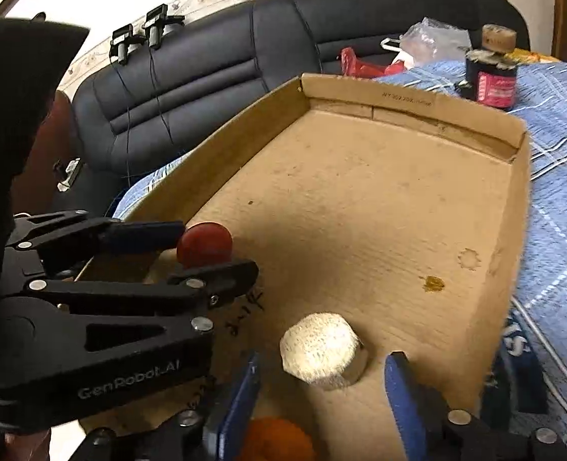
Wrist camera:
Seen from the camera, of point (427, 169) and point (541, 81) the further one is point (541, 81).
Point (563, 258) has a depth from the camera of 13.1 centimetres.
The estimated depth of point (234, 342) from the camera is 14.8 centimetres.
